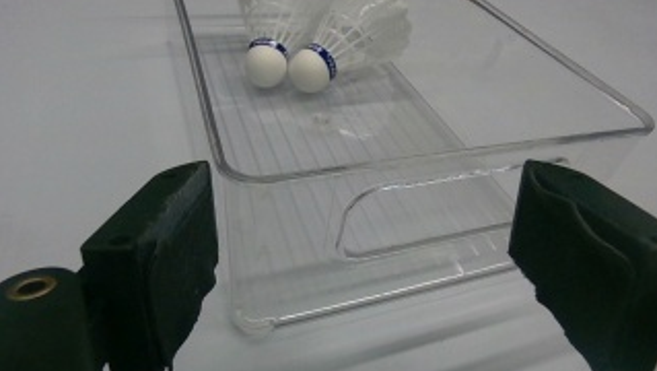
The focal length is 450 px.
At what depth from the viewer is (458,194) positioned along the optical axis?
0.233 m

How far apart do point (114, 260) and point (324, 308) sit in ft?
0.379

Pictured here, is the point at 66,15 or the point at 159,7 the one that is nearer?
the point at 66,15

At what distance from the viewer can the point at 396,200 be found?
0.223 metres

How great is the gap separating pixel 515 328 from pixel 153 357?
15.2cm

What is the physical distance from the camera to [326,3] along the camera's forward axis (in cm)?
30.0

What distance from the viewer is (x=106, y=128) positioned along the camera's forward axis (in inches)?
9.60

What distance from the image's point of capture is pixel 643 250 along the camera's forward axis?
71 mm

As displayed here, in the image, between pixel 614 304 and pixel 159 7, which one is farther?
pixel 159 7

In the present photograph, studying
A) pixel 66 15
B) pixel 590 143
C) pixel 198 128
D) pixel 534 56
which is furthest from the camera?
pixel 66 15

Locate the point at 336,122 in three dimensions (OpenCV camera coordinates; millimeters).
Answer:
(5, -37, 271)

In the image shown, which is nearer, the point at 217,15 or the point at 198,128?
the point at 198,128

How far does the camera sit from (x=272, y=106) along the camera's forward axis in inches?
10.90

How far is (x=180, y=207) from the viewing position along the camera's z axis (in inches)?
3.38

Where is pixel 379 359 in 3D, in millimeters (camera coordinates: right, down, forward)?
(19, 64, 162)

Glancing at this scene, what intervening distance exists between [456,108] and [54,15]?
30.0 centimetres

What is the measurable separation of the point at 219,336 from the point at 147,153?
0.113m

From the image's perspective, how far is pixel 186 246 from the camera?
0.085m

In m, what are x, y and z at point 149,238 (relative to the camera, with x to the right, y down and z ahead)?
(-0.030, 0.009, 0.074)

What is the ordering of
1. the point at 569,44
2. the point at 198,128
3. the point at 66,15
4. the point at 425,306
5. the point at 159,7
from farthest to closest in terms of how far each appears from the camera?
the point at 569,44, the point at 159,7, the point at 66,15, the point at 198,128, the point at 425,306

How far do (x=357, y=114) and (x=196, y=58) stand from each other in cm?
14.0

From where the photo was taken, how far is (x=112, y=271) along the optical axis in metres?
0.071

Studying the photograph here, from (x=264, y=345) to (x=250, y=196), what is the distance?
0.239 feet
